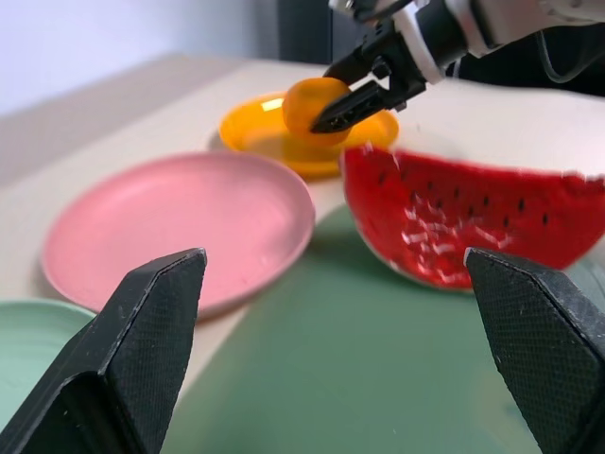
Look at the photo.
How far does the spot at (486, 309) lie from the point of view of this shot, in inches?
About 3.6 inches.
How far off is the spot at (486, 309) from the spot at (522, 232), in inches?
Close to 6.1 inches.
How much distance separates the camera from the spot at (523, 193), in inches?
Maybe 8.4 inches.
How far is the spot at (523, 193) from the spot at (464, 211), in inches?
1.3 inches or so.
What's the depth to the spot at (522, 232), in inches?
8.6 inches from the camera.
